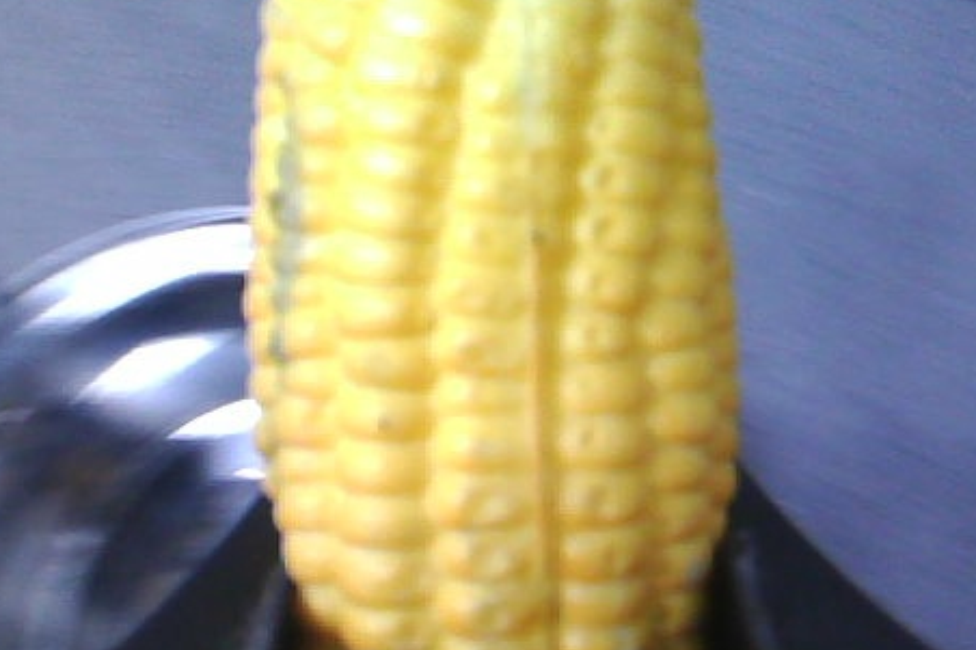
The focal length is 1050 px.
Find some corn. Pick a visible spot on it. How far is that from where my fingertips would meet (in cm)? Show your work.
Where the fingertips would meet: pixel (487, 508), depth ≈ 11.7 cm
Corn: pixel (489, 292), depth ≈ 7.5 cm
Forward = object depth − fingertip depth = 7.5 − 11.7 = -4.2 cm
Right of the fingertips ≈ 0.0 cm
Down from the fingertips ≈ -2.7 cm
Total distance = √(forward² + right² + down²) = √((-4.2)² + 0.0² + (-2.7)²) = 5.0 cm
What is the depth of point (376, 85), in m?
0.077
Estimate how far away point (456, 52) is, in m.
0.077
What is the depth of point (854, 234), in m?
0.462
